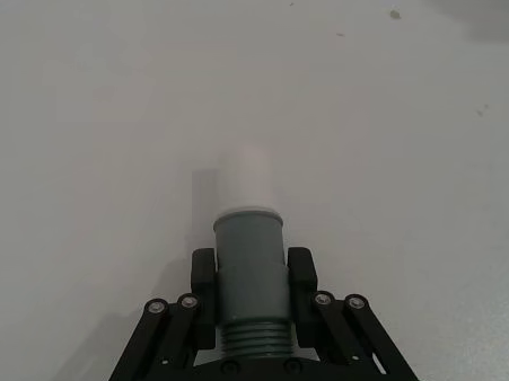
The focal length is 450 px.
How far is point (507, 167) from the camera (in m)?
0.194
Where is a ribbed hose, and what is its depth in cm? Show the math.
Location: (263, 338)
Edge pixels: (222, 339), (290, 339)
Size in the image = 290 − 222 = 68 px
Real size ≈ 2.2 cm
Depth = focal length × real size ÷ size in the image = 450 × 2.2 ÷ 68 = 14.6 cm
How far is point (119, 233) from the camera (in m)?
0.191
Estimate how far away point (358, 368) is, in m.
0.117
